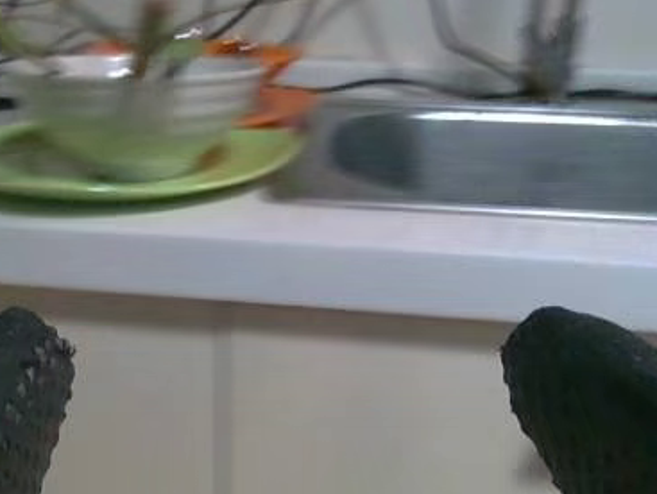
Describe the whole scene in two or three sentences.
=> A pale kitchen counter holds a bowl on a green plate at the left, with an orange object behind it, and a metal sink is set into the counter at the right. Plain cream cabinet fronts are below the counter. Two dark, textured gripper fingers reach in from the lower edges, and the picture is somewhat blurred.
I'd like to know the distance between the spot at (149, 244) and the spot at (136, 367). (Unit: mm)
=> 81
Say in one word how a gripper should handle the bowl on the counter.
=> Gently
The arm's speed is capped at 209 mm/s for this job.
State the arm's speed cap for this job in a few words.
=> 209 mm/s
How far is the spot at (342, 51) from the spot at pixel (133, 110) (mm)?
=> 540
From this vantage point, how far off is the spot at pixel (133, 110) (mm)?
=> 387
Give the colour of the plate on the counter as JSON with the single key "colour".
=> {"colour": "green"}
